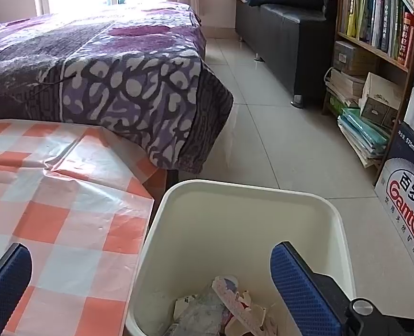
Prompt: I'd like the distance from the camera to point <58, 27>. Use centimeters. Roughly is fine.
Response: 102

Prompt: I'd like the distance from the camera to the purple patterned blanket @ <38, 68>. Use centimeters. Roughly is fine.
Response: 53

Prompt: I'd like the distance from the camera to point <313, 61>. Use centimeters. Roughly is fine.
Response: 110

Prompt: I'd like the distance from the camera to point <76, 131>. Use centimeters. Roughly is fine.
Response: 49

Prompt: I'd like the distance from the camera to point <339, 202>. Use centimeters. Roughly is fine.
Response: 77

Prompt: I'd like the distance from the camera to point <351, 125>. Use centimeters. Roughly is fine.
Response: 90

